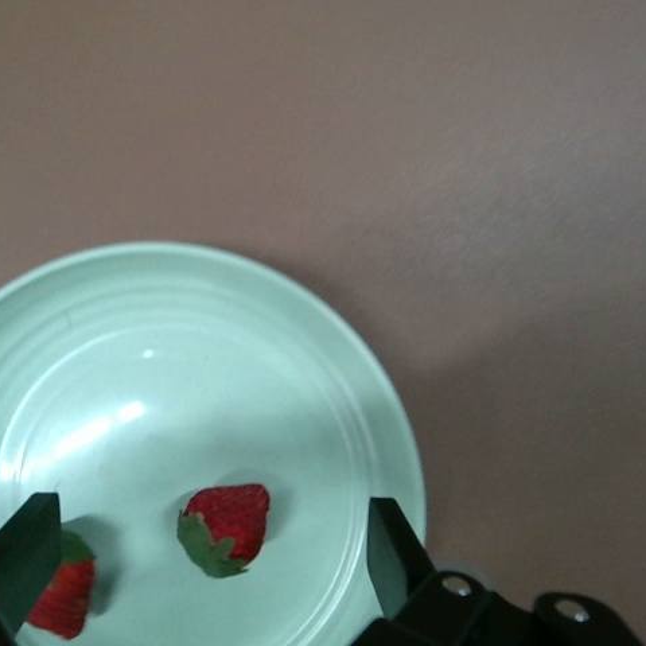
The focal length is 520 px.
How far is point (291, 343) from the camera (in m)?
0.20
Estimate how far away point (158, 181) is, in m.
0.22
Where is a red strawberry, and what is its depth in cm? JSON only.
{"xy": [224, 518], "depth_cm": 18.4}
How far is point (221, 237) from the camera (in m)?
0.22
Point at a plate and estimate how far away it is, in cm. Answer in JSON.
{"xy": [133, 376], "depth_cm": 21.2}
